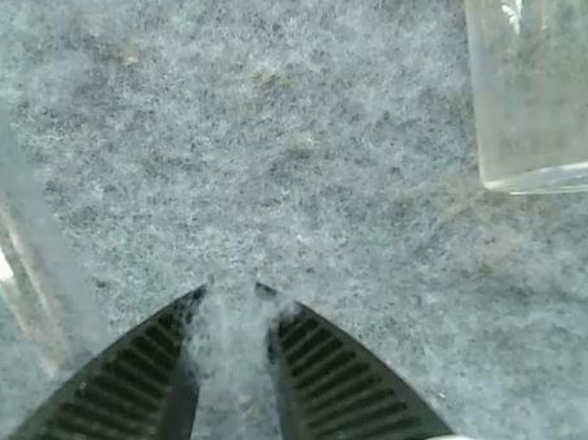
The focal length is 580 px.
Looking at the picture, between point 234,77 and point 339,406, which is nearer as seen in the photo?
point 339,406

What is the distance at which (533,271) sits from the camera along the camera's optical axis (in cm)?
13.8

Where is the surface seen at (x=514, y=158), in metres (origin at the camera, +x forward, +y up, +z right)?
(0.140, 0.014, 0.051)

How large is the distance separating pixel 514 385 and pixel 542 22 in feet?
0.280

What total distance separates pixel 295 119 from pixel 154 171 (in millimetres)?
36

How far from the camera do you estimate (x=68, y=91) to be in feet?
0.448

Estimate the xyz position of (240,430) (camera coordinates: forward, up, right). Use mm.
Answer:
(133, -48, -12)

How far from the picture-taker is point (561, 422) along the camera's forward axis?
0.445 feet

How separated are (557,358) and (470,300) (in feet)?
0.075

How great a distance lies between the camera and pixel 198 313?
123mm

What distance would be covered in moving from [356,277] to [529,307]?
0.040 metres

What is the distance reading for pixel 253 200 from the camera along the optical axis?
137 millimetres

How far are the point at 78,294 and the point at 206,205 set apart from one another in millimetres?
36

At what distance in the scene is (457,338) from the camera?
13.6 centimetres

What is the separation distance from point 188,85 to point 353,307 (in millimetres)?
66

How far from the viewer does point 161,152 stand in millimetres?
137

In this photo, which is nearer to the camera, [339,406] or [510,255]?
[339,406]

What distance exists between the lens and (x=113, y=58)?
13.8 centimetres

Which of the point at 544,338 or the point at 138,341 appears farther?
the point at 544,338

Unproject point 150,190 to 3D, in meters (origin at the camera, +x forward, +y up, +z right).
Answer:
(0.136, 0.007, -0.034)

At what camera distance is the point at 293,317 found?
0.121 meters
